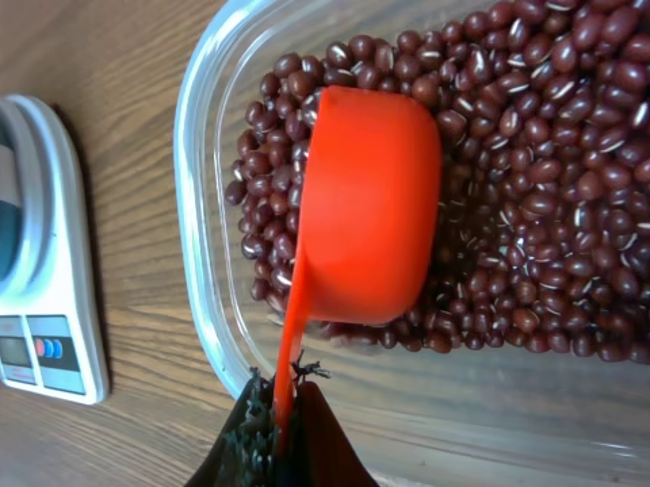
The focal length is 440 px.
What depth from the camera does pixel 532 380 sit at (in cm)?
14.5

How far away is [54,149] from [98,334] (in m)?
0.123

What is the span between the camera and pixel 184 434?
9.61 inches

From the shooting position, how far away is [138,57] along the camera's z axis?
0.250m

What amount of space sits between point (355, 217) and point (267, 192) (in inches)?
1.47

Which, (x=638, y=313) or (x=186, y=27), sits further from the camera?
(x=186, y=27)

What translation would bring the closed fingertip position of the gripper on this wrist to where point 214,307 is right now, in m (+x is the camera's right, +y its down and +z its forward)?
(-0.024, -0.017, 0.025)

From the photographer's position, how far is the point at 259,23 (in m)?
0.107

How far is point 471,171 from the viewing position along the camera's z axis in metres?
0.121

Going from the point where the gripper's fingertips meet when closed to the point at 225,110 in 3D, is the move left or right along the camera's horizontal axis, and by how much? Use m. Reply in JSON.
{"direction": "left", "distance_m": 0.021}

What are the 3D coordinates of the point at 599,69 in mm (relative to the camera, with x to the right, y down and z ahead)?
(63, -40, 106)

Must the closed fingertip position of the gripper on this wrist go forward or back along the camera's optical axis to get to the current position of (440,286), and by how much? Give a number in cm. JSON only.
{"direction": "forward", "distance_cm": 3.6}

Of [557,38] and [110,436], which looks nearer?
[557,38]

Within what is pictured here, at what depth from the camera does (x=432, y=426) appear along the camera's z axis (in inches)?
6.46

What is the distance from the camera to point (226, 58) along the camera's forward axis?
0.113 metres

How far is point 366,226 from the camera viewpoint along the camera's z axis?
0.096 meters

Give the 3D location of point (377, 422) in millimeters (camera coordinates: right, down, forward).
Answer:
(20, 71, 177)

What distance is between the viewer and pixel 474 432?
15.6cm

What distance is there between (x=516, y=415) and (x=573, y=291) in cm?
5.4

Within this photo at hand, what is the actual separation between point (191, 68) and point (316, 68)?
0.108ft

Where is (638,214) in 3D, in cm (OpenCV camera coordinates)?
(7.3, -0.7, 10.8)

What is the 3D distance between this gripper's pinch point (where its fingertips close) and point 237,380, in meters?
0.026

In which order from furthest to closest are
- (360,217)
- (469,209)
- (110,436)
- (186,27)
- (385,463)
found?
1. (110,436)
2. (186,27)
3. (385,463)
4. (469,209)
5. (360,217)

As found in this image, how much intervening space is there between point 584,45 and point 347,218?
2.66 inches

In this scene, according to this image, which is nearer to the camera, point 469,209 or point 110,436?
point 469,209

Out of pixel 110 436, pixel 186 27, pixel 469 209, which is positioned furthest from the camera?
pixel 110 436
